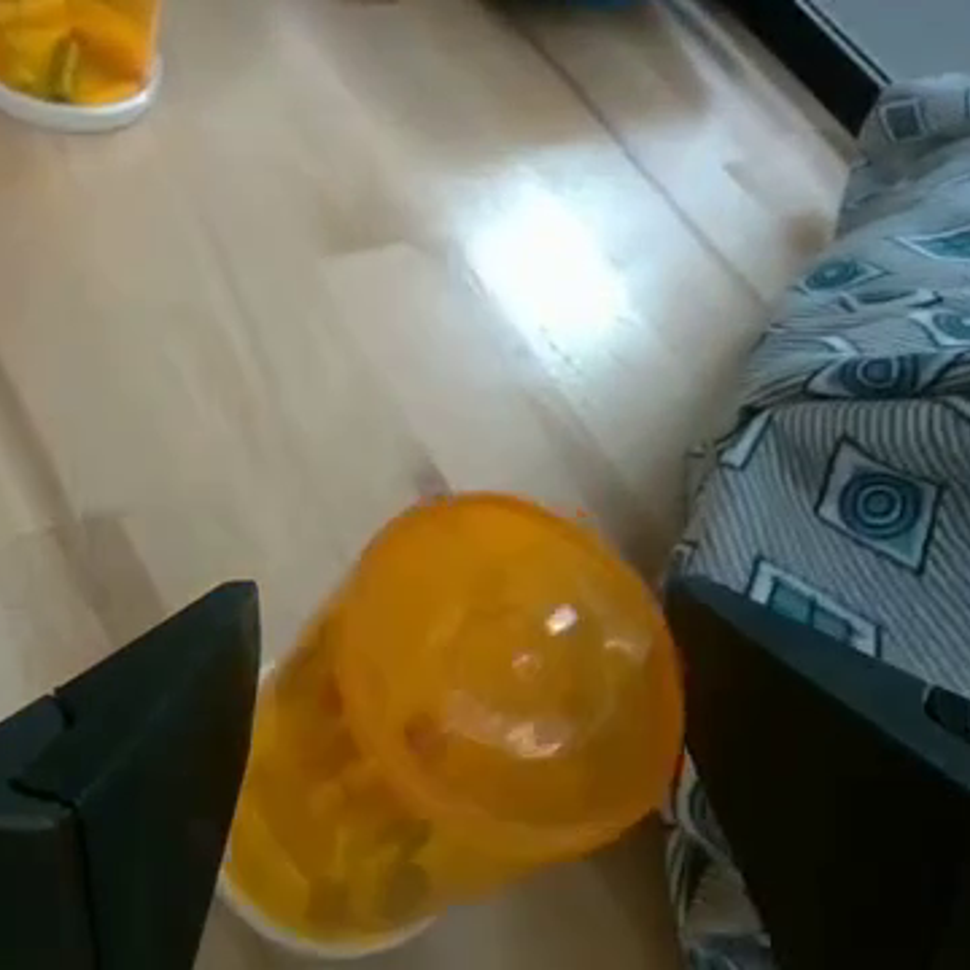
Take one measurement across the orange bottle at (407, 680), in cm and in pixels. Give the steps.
True size ≈ 4.0 cm
Edges: (354, 570), (503, 881)
Size in pixels = √((503 - 354)² + (881 - 570)²) = 345 px
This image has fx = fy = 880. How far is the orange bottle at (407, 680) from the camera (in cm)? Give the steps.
Distance from the camera = focal length × true size / size in pixels = 880 × 4.0 / 345 = 10.2 cm
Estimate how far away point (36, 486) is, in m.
0.150
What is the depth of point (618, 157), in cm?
27.8
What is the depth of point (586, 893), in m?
0.146
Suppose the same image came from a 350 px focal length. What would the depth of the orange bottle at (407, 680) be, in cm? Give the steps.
Distance from the camera = focal length × true size / size in pixels = 350 × 4.0 / 345 = 4.1 cm
